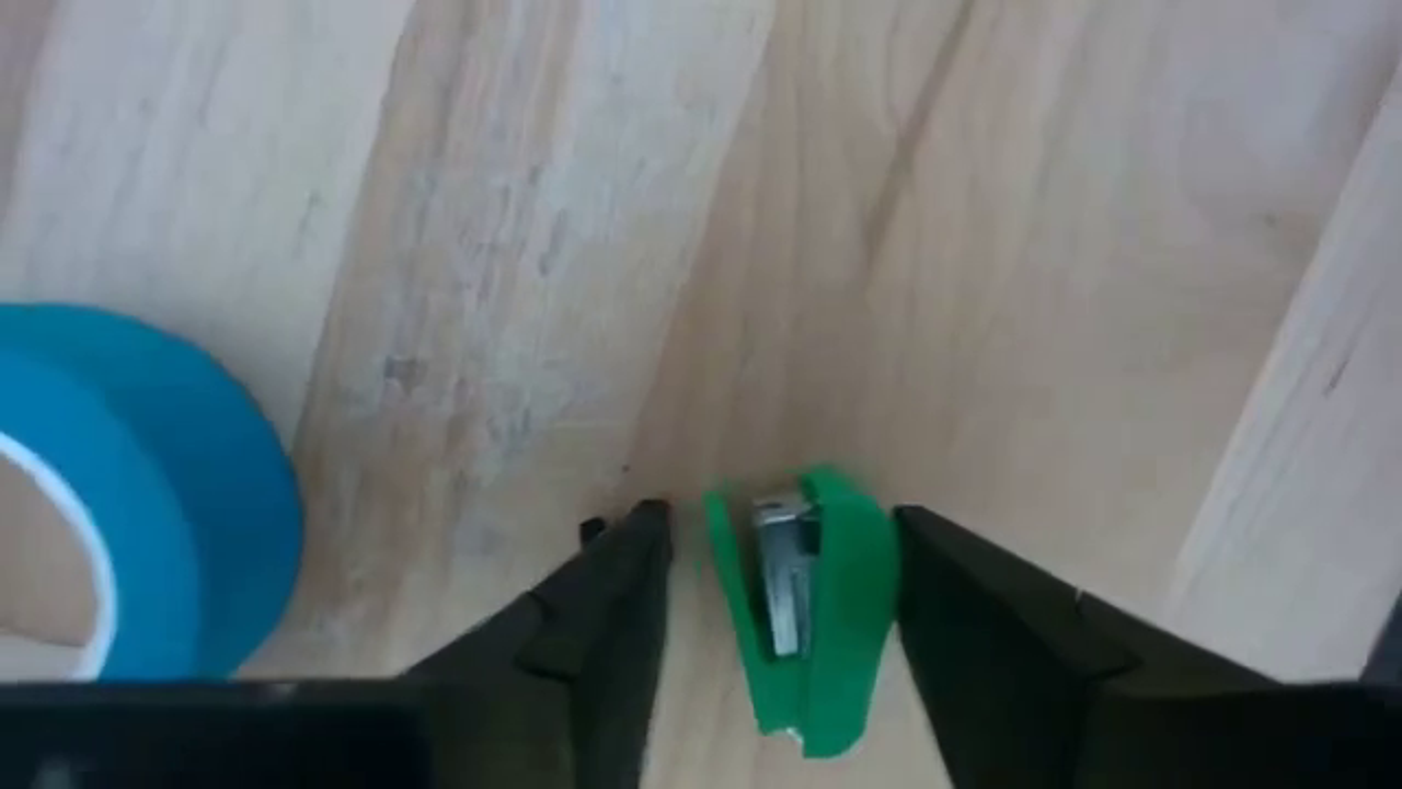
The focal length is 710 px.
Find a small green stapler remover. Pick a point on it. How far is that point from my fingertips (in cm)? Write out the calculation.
Where the fingertips would meet: pixel (772, 527), depth: about 11.0 cm
Small green stapler remover: pixel (800, 597), depth: about 8.8 cm
Forward = object depth - fingertip depth = 8.8 - 11.0 = -2.2 cm
Right of the fingertips: about 0.2 cm
Down from the fingertips: about 0.5 cm
Straight-line distance = sqrt(forward^2 + right^2 + down^2) = sqrt((-2.2)^2 + 0.2^2 + 0.5^2) = 2.3 cm
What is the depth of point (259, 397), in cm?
8.6
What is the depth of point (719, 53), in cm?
8.2
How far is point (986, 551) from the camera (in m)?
0.086
